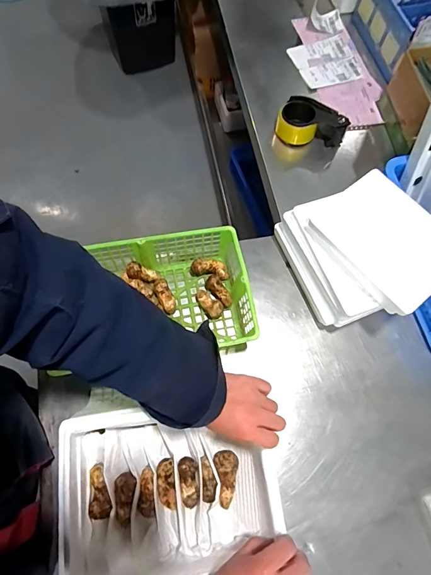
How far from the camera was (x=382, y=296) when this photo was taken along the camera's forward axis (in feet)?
2.041

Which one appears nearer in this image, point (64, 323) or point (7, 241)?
point (7, 241)

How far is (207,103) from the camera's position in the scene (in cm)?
192.6

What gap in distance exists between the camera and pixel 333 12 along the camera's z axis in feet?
3.469

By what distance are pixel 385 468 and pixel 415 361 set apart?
0.706 feet

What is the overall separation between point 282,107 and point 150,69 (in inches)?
67.11

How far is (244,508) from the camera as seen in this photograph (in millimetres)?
560

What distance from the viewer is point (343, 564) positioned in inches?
23.07

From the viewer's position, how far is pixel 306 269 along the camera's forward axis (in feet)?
2.392

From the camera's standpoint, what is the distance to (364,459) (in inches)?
25.24

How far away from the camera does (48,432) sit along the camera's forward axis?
636 millimetres

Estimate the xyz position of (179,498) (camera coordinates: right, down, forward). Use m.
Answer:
(-0.055, 0.322, 0.556)

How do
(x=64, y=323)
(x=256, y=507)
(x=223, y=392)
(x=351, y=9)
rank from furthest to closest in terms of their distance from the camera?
1. (x=351, y=9)
2. (x=256, y=507)
3. (x=223, y=392)
4. (x=64, y=323)

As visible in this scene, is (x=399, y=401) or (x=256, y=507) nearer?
(x=256, y=507)

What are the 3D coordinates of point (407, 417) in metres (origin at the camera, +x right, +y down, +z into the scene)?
(0.354, 0.240, 0.671)

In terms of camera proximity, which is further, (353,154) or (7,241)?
(353,154)

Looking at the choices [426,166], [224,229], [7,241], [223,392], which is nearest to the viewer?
[7,241]

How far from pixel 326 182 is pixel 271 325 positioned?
37.4 centimetres

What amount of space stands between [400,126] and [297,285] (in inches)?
20.39

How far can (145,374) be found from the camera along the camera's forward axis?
0.435 m

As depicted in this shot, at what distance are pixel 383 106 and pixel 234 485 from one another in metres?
0.961

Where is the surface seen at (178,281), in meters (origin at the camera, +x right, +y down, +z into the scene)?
(-0.077, -0.012, 0.754)

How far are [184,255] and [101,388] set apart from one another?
298 millimetres
